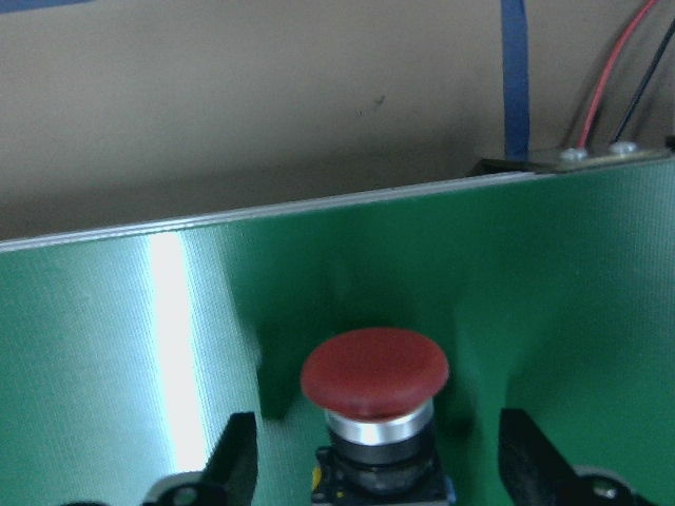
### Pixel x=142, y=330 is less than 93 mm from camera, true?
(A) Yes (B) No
(B) No

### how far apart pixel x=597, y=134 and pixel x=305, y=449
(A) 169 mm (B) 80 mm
(A) 169 mm

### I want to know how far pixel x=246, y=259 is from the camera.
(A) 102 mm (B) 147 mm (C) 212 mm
(B) 147 mm

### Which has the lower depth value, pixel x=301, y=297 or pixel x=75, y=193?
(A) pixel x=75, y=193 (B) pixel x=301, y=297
(B) pixel x=301, y=297

